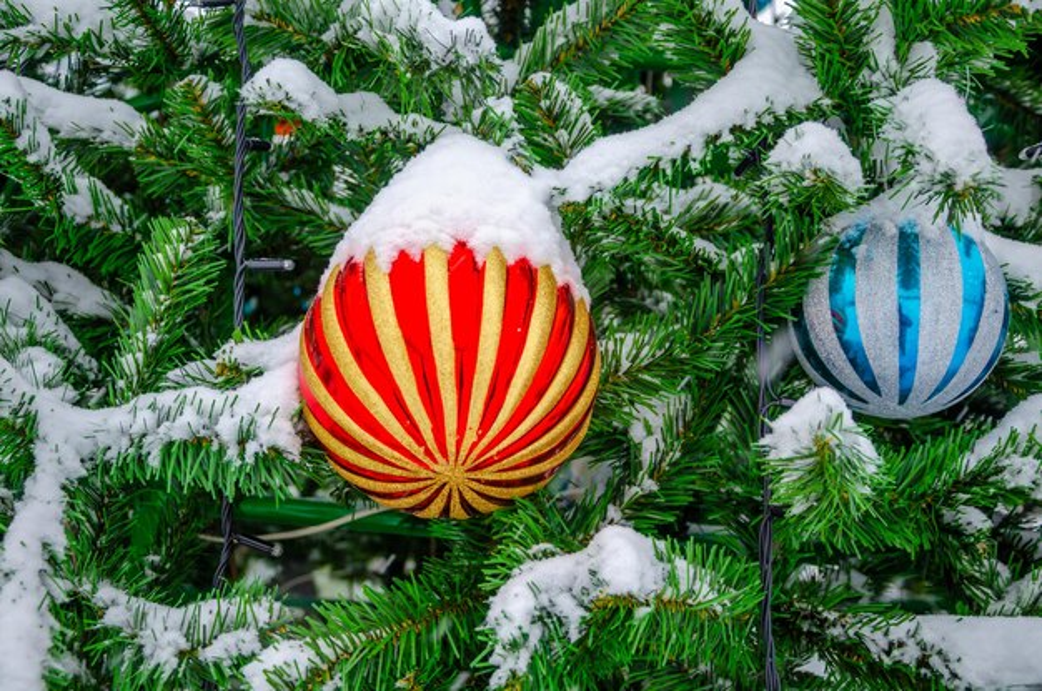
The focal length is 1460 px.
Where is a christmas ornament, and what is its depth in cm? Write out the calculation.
Pixel: (450, 340)
Edges: (433, 517), (470, 140)
Span in the image = √((470 − 433)² + (517 − 140)²) = 379 px
Real span ≈ 17.3 cm
Distance = focal length × real span / span in the image = 1460 × 17.3 / 379 = 66.6 cm
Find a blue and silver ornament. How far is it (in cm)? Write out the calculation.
Pixel: (904, 318)
Edges: (799, 362), (1004, 278)
Span in the image = √((1004 − 799)² + (362 − 278)²) = 222 px
Real span ≈ 10.8 cm
Distance = focal length × real span / span in the image = 1460 × 10.8 / 222 = 71.0 cm
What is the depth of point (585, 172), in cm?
69.3
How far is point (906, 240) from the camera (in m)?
0.720
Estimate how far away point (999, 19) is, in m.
0.657
